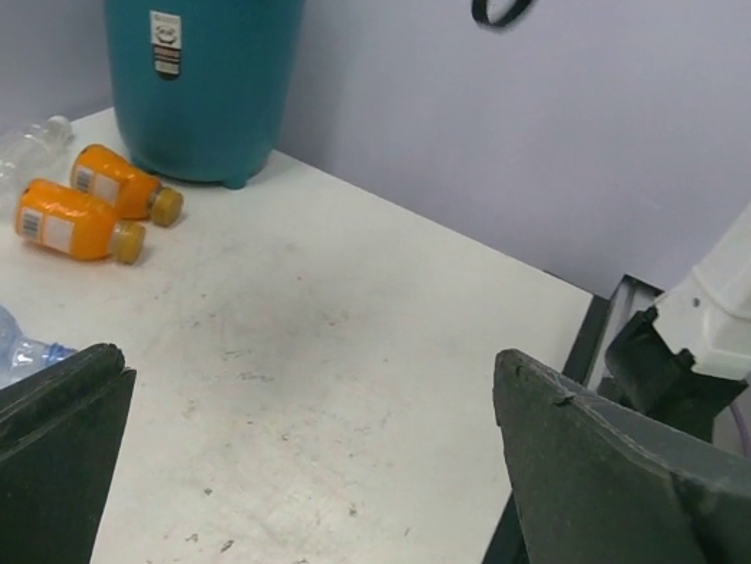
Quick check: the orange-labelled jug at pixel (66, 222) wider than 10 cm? No
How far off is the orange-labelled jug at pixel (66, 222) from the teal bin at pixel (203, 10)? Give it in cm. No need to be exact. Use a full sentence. From the teal bin at pixel (203, 10) to the orange-labelled jug at pixel (66, 222) it is 25 cm.
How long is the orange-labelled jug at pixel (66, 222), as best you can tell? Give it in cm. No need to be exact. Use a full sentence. The maximum extent of the orange-labelled jug at pixel (66, 222) is roughly 12 cm.
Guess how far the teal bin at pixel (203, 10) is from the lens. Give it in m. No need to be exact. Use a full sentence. In this image, the depth of the teal bin at pixel (203, 10) is roughly 0.61 m.
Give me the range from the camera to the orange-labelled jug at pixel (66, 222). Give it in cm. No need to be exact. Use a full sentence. From where the picture was taken, the orange-labelled jug at pixel (66, 222) is about 59 cm away.
